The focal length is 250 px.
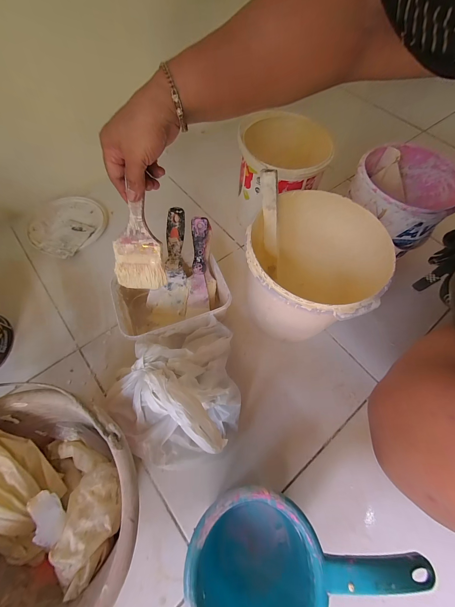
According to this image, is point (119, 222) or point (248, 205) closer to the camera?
point (248, 205)

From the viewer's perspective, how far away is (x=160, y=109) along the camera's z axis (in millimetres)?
247

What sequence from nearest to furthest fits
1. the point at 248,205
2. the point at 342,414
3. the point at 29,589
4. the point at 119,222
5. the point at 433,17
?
the point at 433,17 → the point at 29,589 → the point at 342,414 → the point at 248,205 → the point at 119,222

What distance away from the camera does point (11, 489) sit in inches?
11.18

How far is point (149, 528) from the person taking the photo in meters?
0.355

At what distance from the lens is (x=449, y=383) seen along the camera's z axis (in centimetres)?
16.1

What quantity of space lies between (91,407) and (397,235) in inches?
21.39

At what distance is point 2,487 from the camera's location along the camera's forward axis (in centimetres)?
27.7

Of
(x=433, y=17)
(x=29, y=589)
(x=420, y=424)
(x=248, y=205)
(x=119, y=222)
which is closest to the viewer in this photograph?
(x=420, y=424)

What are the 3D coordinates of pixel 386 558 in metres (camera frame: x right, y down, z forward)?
(0.168, 0.269, 0.261)

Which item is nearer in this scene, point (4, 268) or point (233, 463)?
point (233, 463)

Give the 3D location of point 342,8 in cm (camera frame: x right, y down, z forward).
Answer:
(9.9, -25.5, 21.3)

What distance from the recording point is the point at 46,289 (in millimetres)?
512

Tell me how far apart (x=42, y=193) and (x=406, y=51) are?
0.730 m

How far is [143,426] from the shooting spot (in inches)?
12.15

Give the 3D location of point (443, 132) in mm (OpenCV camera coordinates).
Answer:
(681, -541, 780)

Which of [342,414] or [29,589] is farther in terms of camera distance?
[342,414]

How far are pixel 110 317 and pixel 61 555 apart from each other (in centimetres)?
33.6

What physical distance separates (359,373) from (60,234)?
696 mm

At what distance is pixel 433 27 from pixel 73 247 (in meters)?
0.620

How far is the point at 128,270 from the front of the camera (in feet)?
1.181

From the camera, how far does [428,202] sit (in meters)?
0.496

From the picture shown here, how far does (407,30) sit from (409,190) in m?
0.389
